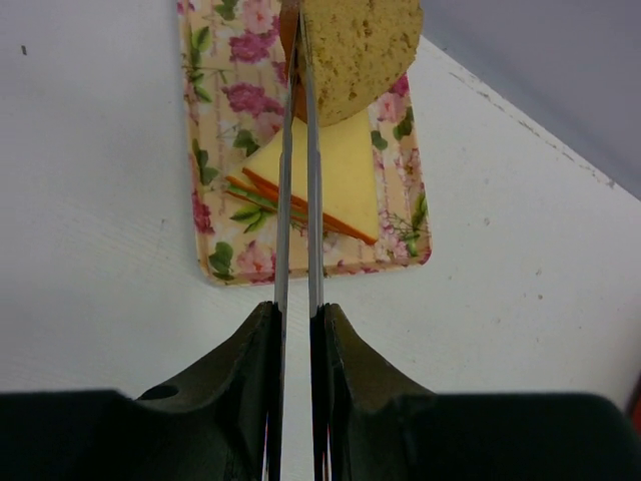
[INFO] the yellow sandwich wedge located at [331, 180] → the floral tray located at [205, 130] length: 112 mm
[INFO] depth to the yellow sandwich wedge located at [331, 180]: 291 mm
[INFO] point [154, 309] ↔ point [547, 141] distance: 482 mm
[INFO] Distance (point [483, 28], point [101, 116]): 390 mm
